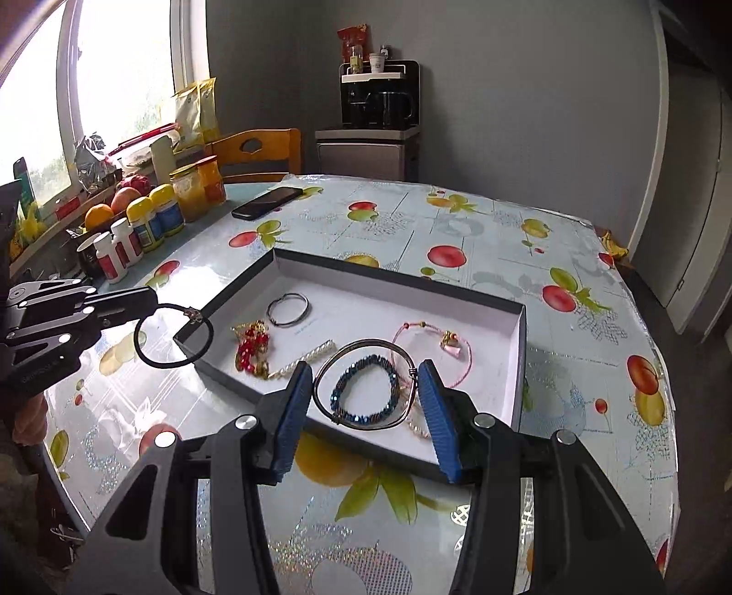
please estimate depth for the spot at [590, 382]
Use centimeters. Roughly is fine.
20
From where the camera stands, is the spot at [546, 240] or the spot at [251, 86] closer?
spot at [546, 240]
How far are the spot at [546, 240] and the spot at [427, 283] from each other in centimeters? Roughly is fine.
31
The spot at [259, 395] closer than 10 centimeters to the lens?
no
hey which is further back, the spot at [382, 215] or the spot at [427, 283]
spot at [382, 215]
